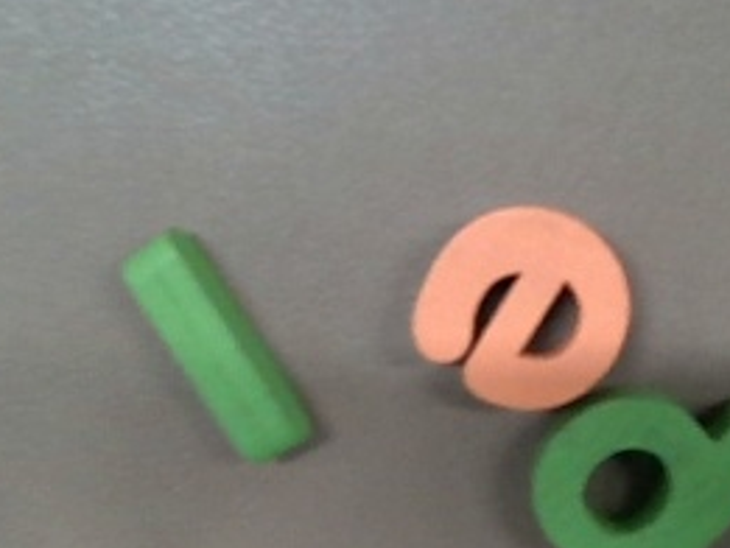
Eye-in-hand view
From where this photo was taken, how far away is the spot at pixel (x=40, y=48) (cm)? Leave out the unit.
15.0

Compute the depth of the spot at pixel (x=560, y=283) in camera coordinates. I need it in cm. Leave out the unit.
13.4

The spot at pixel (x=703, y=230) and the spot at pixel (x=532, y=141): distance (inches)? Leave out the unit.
1.0

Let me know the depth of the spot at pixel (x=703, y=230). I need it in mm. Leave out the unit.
139

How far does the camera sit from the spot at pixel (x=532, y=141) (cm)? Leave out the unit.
14.1

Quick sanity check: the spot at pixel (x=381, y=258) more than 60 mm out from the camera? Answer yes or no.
Yes.

